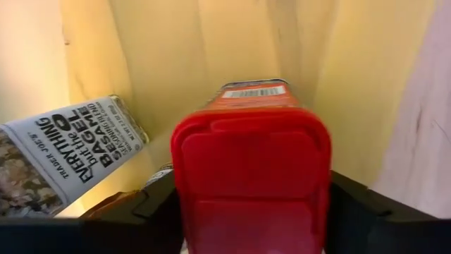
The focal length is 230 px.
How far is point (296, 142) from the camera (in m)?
0.062
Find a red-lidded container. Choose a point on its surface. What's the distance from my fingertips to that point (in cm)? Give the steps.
Where the fingertips would meet: pixel (248, 169), depth ≈ 11.0 cm
Red-lidded container: pixel (251, 143), depth ≈ 6.4 cm
Ahead = object depth − fingertip depth = 6.4 − 11.0 = -4.6 cm
Right of the fingertips ≈ -0.3 cm
Down from the fingertips ≈ -1.5 cm
Total distance = √(ahead² + right² + down²) = √((-4.6)² + (-0.3)² + (-1.5)²) = 4.8 cm
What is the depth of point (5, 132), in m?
0.086
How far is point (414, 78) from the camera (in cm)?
12.4
